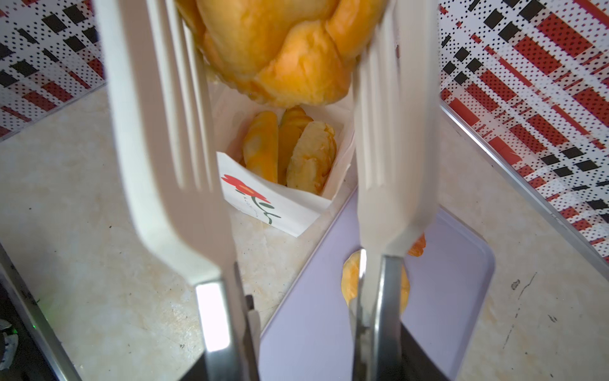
Pixel <472, 182> closer than the croissant at <280, 49>?
Answer:
nope
depth of pixel <494, 199>
Report lengths in mm. Tell me briefly.
Answer:
411 millimetres, roughly.
Please tell me whether pixel <327, 314> or pixel <55, 98> is farther from the camera. Tell me briefly.
Answer:
Pixel <55, 98> is the farther one.
